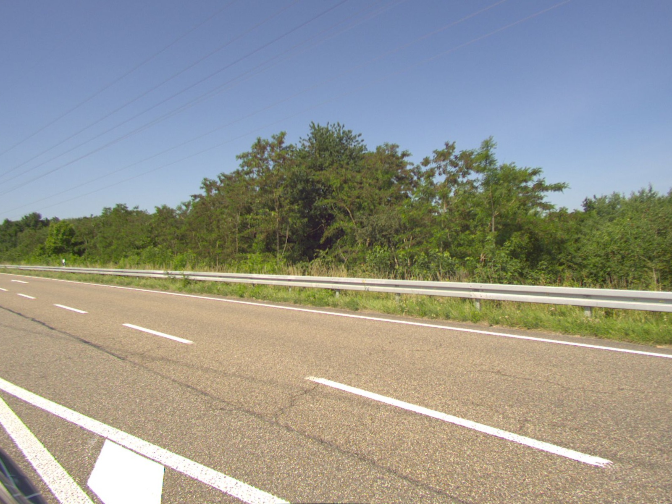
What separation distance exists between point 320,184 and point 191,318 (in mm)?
21304

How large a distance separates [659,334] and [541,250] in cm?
1327

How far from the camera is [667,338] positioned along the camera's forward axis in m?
6.24

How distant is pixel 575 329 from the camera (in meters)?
7.13

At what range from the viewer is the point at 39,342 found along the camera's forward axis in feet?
24.1

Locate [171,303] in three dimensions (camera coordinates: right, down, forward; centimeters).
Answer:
(-519, 158, 1314)

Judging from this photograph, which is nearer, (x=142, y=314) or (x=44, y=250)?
(x=142, y=314)

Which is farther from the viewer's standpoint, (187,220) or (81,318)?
(187,220)

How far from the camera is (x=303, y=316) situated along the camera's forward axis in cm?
985

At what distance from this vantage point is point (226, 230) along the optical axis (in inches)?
1209

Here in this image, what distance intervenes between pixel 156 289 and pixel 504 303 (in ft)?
49.1

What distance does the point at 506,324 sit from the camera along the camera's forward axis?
25.9 ft

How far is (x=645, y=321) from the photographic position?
6.77 m

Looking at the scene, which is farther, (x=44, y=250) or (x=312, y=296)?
(x=44, y=250)

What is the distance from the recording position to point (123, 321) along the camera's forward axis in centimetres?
959

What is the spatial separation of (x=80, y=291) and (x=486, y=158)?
59.6 feet

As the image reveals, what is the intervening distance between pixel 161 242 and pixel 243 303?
89.7 ft

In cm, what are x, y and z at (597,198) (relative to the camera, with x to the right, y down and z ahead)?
(3218, -639, 5194)

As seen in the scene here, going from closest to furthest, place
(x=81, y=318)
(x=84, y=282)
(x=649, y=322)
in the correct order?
(x=649, y=322) → (x=81, y=318) → (x=84, y=282)

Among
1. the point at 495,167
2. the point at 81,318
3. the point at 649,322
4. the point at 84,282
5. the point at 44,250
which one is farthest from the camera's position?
the point at 44,250

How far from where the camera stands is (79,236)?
54528 millimetres

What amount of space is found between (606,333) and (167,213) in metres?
36.0

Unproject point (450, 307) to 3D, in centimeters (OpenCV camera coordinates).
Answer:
(245, 114, 896)
